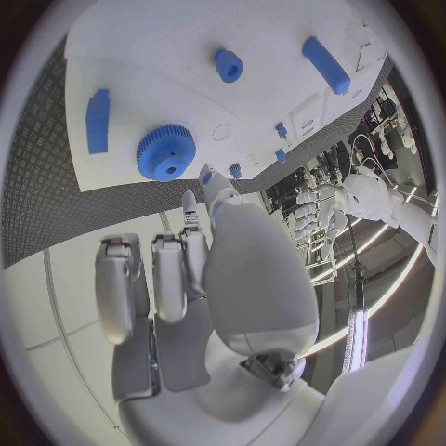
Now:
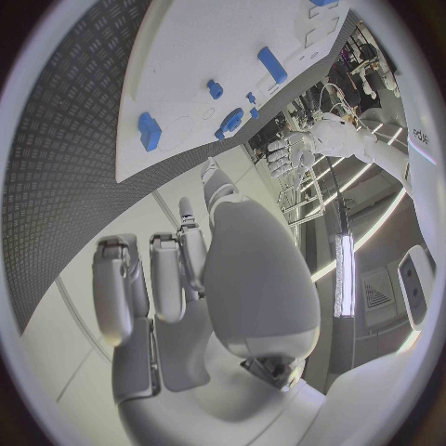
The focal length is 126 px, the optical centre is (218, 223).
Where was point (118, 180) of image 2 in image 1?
[83, 187]
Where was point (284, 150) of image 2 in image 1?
[313, 205]
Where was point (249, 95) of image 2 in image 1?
[279, 126]
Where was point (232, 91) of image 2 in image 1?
[259, 107]
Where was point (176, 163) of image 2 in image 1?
[174, 192]
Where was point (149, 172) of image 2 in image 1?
[132, 191]
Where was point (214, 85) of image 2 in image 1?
[224, 54]
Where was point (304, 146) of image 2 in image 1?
[335, 203]
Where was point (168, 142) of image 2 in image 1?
hidden
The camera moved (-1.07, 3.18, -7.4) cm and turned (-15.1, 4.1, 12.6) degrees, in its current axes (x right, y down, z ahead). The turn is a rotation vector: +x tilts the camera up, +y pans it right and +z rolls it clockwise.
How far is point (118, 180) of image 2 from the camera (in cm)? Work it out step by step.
In image 1: (83, 187)
Lens distortion: too large to triangulate
Depth by eye ≈ 14.0 cm
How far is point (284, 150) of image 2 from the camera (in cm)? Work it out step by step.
In image 1: (313, 205)
Lens distortion: too large to triangulate
Depth by eye ≈ 30.6 cm
